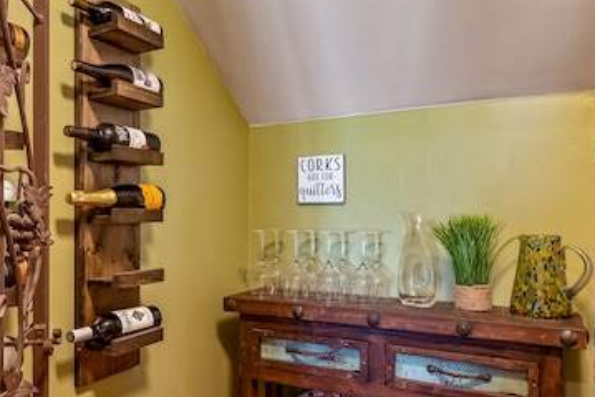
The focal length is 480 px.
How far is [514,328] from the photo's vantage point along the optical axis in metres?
1.21

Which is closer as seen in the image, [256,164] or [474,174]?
[474,174]

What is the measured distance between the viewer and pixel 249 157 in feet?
5.99

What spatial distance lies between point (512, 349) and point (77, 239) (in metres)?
1.10

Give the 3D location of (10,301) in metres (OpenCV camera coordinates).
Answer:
(-0.51, 0.19, 0.80)

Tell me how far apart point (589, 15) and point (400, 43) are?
0.45 metres

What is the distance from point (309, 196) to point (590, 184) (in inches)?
32.7

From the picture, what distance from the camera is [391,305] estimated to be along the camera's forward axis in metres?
1.44

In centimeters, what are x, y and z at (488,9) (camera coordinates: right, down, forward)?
(48, -48, 132)

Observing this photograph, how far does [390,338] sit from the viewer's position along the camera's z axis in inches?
52.4

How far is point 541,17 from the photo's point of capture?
52.1 inches

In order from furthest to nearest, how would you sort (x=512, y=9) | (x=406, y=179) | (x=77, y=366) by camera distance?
(x=406, y=179) > (x=512, y=9) > (x=77, y=366)

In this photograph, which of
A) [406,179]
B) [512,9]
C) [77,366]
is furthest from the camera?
[406,179]

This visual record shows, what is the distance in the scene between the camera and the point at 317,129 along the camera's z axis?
5.72 feet

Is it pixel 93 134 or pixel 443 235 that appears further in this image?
pixel 443 235

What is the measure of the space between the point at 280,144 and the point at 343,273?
54 centimetres

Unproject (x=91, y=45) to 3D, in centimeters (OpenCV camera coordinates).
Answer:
(-49, -37, 112)

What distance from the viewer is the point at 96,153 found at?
1.10 metres

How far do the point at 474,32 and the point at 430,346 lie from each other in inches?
33.7

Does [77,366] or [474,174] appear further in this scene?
[474,174]

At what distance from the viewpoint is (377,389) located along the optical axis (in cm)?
133

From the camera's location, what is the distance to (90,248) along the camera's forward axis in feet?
3.56

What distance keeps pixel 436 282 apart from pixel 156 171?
3.02 feet
